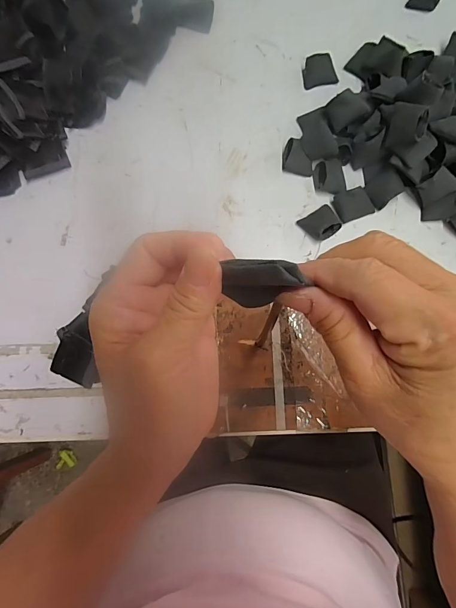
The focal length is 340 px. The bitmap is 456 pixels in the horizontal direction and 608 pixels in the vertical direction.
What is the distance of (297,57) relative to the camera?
46.4 centimetres

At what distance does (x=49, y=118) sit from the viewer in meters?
0.408

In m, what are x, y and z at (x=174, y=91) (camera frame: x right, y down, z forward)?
(-0.071, -0.280, 0.448)

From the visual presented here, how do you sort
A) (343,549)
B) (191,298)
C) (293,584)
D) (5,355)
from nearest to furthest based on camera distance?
1. (191,298)
2. (293,584)
3. (343,549)
4. (5,355)

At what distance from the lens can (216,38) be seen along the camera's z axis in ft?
1.523

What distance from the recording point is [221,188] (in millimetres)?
418

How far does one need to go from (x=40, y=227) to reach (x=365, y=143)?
39.5 cm

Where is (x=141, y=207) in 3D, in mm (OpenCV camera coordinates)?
(-104, -116, 411)

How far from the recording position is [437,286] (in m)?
0.131

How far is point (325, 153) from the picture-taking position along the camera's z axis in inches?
15.97

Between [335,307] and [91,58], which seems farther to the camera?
[91,58]

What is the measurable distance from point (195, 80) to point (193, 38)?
67 millimetres

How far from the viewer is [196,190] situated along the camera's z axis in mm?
418

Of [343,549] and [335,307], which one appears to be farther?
[343,549]

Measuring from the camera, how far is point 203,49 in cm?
46.0

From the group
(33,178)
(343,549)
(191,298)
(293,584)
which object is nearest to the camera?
(191,298)

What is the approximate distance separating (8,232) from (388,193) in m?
0.456

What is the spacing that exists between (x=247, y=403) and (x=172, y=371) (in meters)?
0.233

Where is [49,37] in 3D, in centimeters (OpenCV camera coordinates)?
(-23.0, -34.3, 43.7)

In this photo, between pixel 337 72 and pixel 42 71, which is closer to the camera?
pixel 42 71

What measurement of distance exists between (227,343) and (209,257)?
23.3cm

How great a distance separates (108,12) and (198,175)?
0.257 metres

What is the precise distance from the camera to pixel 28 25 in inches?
15.75
